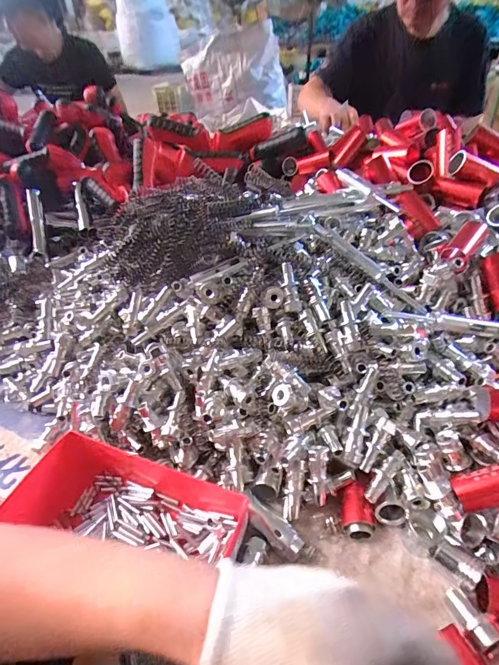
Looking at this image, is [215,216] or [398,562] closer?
[398,562]

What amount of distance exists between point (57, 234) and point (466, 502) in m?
0.759

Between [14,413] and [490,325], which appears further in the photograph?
[14,413]

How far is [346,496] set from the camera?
358 mm

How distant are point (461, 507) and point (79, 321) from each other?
1.447 ft

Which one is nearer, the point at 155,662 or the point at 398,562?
the point at 398,562

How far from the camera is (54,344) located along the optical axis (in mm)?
463

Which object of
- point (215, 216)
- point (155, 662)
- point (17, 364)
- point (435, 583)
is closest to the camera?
point (435, 583)

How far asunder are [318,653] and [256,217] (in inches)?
15.45

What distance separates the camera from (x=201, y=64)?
1.431 m

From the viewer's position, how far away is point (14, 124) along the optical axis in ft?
2.605

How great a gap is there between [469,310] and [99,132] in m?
0.689

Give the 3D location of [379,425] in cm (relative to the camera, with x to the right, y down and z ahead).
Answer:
(12.2, 8.7, 35.3)

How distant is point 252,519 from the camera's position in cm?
34.4

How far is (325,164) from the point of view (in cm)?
63.0

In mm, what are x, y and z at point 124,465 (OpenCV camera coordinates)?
(-129, 137, 390)

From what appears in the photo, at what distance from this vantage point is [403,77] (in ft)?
3.883

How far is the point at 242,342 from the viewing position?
0.399m

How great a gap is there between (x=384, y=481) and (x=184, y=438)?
19.1 cm

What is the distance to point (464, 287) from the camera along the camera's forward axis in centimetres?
42.7

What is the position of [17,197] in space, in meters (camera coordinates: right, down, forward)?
(-0.439, -0.256, 0.713)

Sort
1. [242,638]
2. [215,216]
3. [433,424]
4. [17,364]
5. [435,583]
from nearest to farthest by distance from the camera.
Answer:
[242,638] → [435,583] → [433,424] → [215,216] → [17,364]

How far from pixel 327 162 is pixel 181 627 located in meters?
0.638
